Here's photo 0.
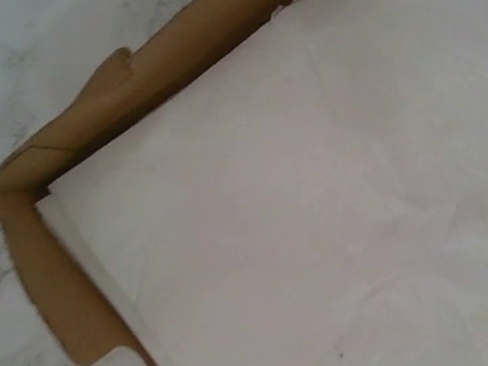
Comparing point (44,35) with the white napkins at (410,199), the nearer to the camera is the white napkins at (410,199).
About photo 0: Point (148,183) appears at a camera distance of 18.3 centimeters.
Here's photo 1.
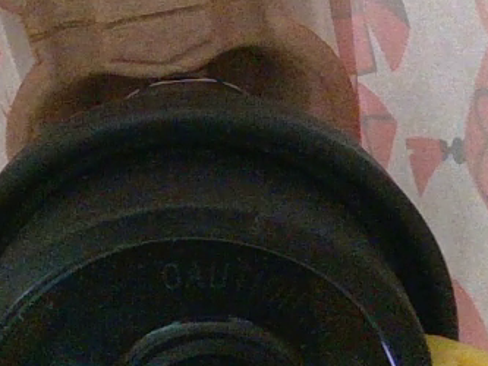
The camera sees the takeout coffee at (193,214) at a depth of 7.1 centimeters.
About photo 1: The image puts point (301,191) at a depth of 8.3 centimeters.
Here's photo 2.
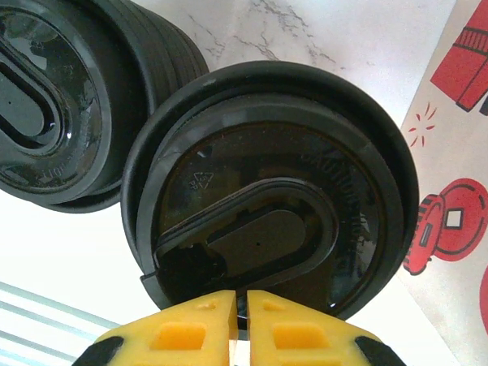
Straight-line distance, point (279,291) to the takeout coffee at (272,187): 3.1 centimeters.
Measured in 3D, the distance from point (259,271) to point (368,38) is 15.5 centimeters.
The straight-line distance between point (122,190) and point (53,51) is 5.0 centimeters.
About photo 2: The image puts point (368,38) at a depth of 17.9 centimeters.
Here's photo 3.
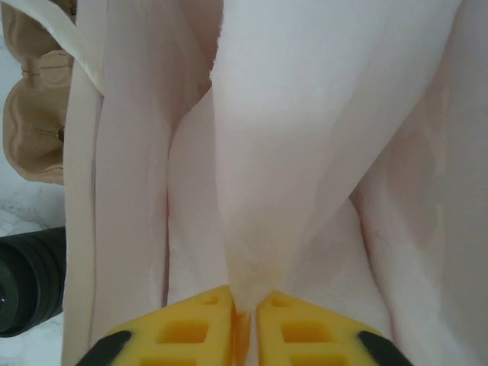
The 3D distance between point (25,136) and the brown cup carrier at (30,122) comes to 1.5 centimeters.
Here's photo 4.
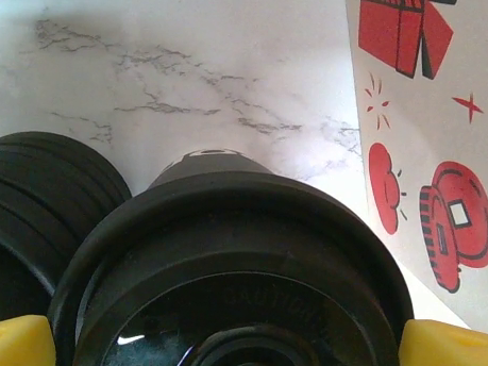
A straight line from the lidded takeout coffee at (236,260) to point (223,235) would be 0.7 centimeters long.
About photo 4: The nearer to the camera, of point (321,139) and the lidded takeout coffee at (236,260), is the lidded takeout coffee at (236,260).
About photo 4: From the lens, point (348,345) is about 8.7 centimeters away.
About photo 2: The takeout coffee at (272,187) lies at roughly 7.9 centimeters from the camera.
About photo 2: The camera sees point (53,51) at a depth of 9.8 centimeters.
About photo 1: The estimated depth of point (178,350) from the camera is 7.5 centimeters.
